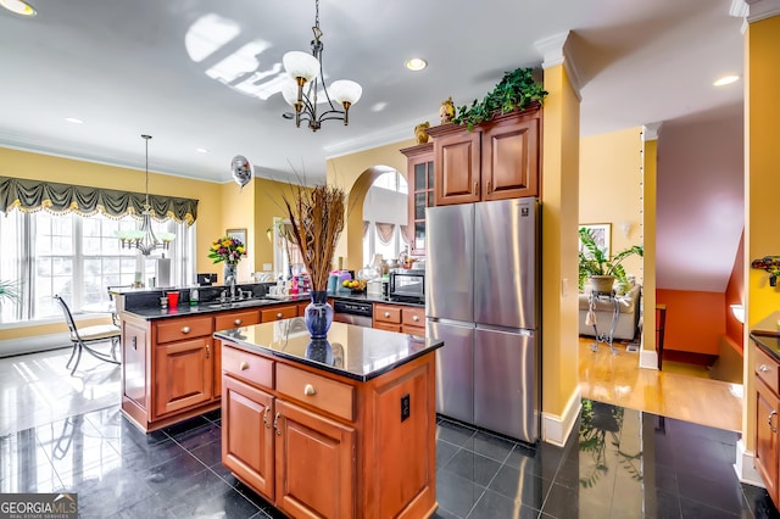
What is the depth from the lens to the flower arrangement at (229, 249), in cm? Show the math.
Edges: (208, 251), (246, 251)
True size parallel to the image plane: about 38.5 cm
Size in pixels = 246 - 208 = 38 px
Focal length: about 350 px
Distance = focal length * true size / size in pixels = 350 * 38.5 / 38 = 354.6 cm
